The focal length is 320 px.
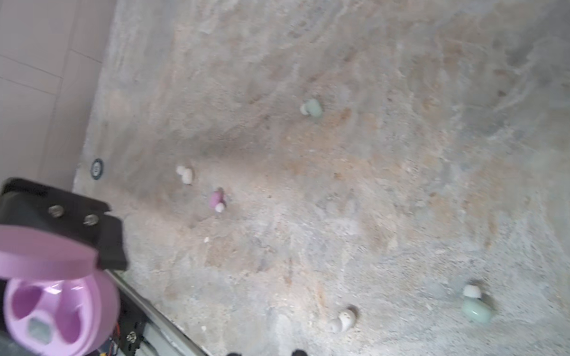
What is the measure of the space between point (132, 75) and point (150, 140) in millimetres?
147

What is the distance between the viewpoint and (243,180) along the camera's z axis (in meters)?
0.416

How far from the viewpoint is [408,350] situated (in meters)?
0.293

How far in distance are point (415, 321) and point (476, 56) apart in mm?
225

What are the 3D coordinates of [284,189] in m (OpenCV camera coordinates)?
(-0.003, 0.014, 0.381)

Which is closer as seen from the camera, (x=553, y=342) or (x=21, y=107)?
(x=553, y=342)

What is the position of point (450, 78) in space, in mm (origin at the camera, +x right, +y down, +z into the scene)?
(148, -83, 306)

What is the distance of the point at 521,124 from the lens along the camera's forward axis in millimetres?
274

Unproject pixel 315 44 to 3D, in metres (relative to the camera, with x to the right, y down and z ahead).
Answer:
(0.033, -0.146, 0.386)

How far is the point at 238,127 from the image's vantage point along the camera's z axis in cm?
43.1

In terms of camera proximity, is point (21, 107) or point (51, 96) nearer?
point (21, 107)

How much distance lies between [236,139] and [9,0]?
20.77 inches

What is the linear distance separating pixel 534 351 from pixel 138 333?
481 millimetres

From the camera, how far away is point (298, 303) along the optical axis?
13.90 inches

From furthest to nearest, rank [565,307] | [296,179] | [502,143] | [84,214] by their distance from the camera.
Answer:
1. [296,179]
2. [502,143]
3. [565,307]
4. [84,214]

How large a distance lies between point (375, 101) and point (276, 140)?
0.401 feet

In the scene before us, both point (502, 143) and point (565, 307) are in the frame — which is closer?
point (565, 307)

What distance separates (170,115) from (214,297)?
0.911ft

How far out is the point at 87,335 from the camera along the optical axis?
0.125 metres

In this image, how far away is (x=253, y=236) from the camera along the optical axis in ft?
1.299

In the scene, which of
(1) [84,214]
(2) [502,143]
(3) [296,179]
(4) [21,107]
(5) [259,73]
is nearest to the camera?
(1) [84,214]

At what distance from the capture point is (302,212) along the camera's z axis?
1.198ft

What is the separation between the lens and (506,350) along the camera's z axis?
25.9 centimetres
